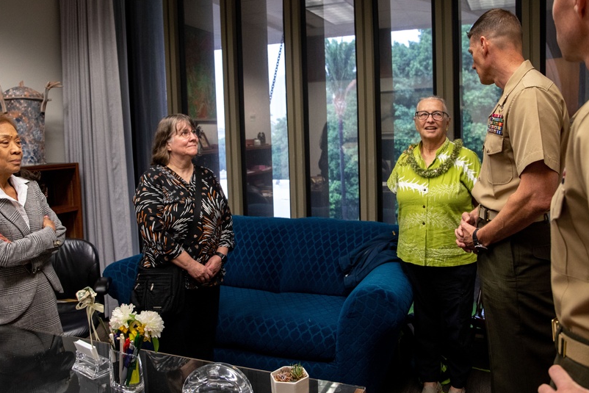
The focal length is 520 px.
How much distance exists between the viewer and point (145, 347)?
2.44 m

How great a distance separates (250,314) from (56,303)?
102cm

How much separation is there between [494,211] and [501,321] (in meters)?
0.40

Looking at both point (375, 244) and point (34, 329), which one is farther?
point (375, 244)

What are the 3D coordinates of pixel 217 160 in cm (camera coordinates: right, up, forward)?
(-64, 30, 426)

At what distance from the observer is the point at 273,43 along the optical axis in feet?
13.0

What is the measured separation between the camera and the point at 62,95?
4505 millimetres

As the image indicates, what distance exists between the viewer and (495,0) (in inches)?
129

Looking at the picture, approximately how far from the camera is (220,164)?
14.0ft

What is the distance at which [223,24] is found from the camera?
4.05 m

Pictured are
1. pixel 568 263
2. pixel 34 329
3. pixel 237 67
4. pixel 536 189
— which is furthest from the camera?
pixel 237 67

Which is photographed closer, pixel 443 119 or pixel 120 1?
pixel 443 119

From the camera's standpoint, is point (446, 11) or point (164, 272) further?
point (446, 11)

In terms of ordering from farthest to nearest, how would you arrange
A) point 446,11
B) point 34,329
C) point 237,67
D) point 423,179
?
point 237,67 > point 446,11 > point 423,179 > point 34,329

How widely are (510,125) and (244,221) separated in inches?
89.9

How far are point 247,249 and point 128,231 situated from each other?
4.27 ft

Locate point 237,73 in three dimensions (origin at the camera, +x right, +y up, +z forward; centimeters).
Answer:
(-45, 98, 408)

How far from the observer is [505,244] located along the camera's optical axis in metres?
1.86

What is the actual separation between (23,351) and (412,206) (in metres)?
1.94

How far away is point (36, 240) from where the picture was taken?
2231 mm

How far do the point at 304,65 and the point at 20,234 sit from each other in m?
2.35

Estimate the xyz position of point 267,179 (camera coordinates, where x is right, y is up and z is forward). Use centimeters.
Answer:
(-21, 14, 411)

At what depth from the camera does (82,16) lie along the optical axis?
14.1 ft
